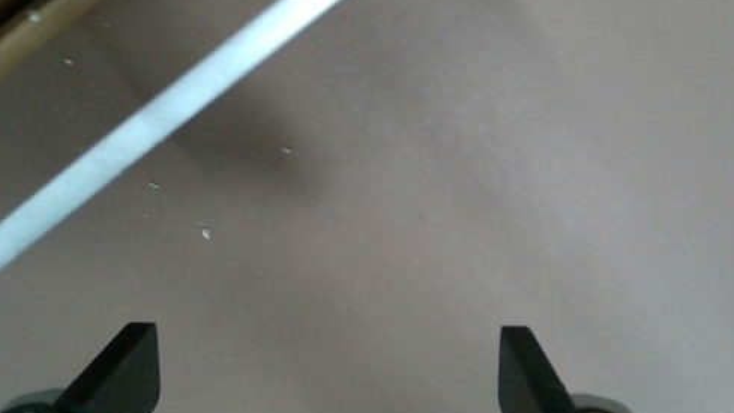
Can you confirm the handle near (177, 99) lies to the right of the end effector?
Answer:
No.
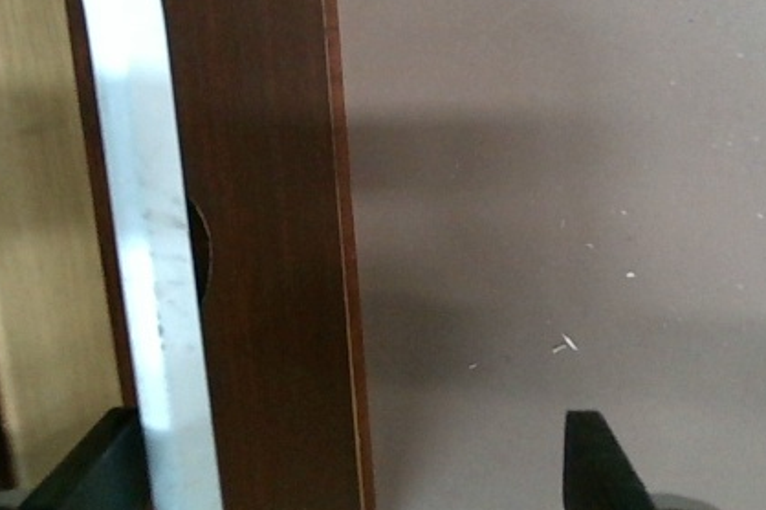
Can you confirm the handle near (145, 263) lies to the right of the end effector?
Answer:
No.
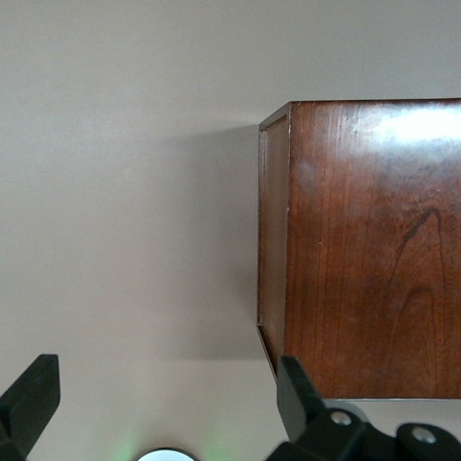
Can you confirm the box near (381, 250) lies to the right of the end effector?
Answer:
Yes.
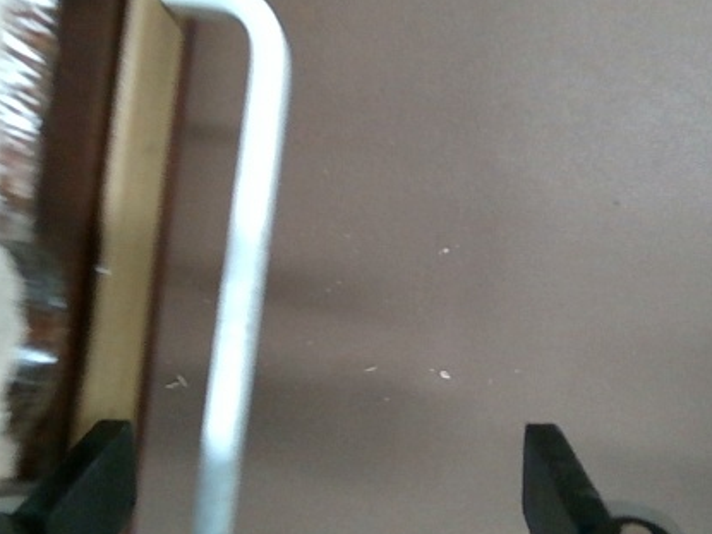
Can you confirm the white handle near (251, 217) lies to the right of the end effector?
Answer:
No.
